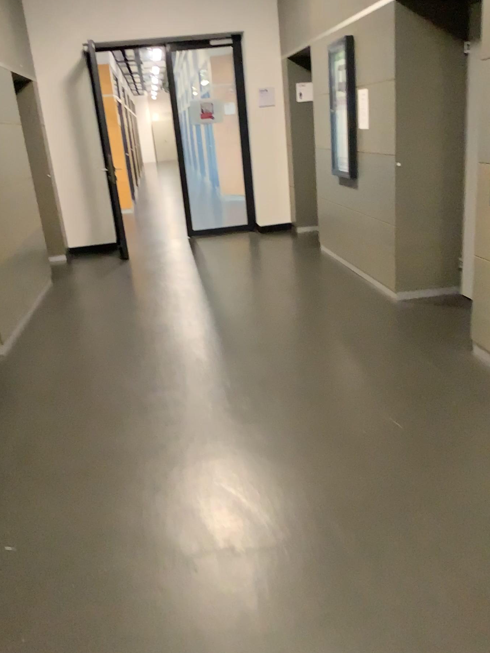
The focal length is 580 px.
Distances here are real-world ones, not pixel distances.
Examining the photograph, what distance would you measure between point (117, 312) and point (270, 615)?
3457mm

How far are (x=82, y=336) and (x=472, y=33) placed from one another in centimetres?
330

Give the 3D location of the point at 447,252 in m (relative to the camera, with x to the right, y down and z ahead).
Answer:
(1.54, -0.57, 4.40)

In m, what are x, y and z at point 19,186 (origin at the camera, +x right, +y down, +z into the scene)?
(-1.89, -1.17, 4.81)

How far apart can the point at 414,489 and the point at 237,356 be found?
5.59ft

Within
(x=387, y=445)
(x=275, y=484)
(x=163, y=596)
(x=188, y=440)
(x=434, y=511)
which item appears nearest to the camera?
(x=163, y=596)

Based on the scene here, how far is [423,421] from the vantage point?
278cm

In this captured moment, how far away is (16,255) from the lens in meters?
4.60

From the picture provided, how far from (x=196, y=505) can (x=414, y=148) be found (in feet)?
9.85

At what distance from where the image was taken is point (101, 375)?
145 inches

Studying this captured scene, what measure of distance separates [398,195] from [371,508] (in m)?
2.68

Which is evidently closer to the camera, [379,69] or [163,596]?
[163,596]

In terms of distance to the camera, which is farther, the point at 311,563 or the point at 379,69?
the point at 379,69

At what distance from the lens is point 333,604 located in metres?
1.80

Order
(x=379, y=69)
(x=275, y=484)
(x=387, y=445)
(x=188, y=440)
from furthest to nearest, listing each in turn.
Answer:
(x=379, y=69) → (x=188, y=440) → (x=387, y=445) → (x=275, y=484)

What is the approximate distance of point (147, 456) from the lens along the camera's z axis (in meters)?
2.70

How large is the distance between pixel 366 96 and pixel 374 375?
241 centimetres

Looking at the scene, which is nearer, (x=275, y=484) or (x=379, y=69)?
(x=275, y=484)

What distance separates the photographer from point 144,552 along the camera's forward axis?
2090mm

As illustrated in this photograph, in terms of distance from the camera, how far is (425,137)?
405 centimetres

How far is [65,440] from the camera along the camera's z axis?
292 centimetres

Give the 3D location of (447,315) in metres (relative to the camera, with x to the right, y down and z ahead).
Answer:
(1.48, -0.08, 4.22)

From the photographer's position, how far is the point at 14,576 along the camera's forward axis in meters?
2.03
